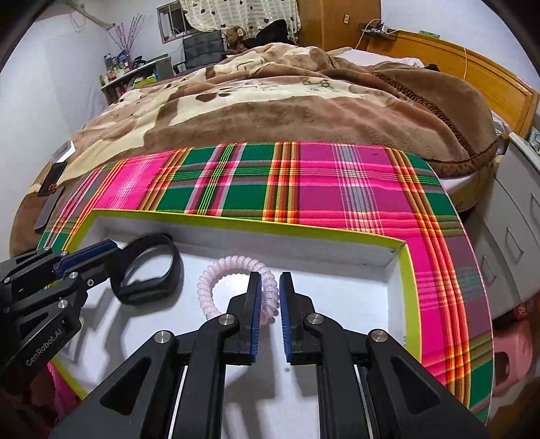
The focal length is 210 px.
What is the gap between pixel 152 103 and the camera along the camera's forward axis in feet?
2.082

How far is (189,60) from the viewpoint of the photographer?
62.65 inches

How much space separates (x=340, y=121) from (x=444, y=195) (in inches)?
11.59

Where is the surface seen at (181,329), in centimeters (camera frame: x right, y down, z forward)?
(-5.8, 6.9, 11.8)

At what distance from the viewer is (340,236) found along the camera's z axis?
0.120 metres

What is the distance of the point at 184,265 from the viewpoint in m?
0.147

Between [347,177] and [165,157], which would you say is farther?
[165,157]

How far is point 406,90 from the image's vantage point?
0.477 meters

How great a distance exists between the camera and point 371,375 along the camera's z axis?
0.049 meters

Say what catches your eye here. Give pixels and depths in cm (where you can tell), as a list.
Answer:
- pink spiral hair tie (233, 266)
- white box (409, 297): 9.3 cm

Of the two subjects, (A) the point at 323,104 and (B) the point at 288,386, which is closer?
(B) the point at 288,386

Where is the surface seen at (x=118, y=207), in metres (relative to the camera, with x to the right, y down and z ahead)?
(-0.184, -0.024, 0.206)

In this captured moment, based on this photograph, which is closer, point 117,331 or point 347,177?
point 117,331

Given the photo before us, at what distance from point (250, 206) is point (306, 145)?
0.116m

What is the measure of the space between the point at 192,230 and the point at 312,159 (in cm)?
15.0

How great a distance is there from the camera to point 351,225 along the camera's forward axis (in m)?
0.162

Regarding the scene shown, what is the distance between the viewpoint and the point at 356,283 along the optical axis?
0.129 meters

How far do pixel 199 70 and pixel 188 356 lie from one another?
122.5 cm
